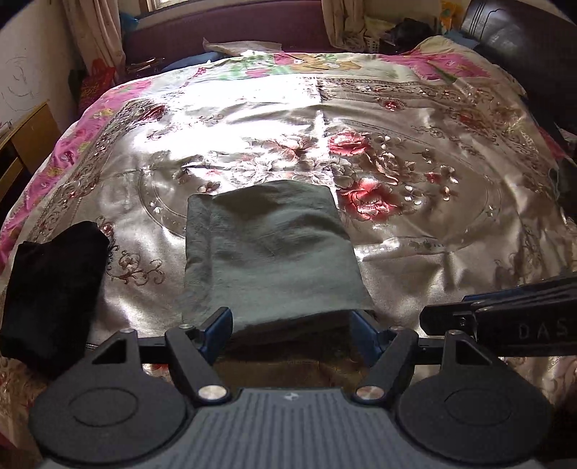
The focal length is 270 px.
The depth of the surface at (106, 303) is 31.0 centimeters.
Looking through the camera, the grey-green pants at (273, 253) is about 31.2 centimeters away.
Relative to the camera, the purple bench at (224, 31) sits at a depth of 154.1 centimeters.
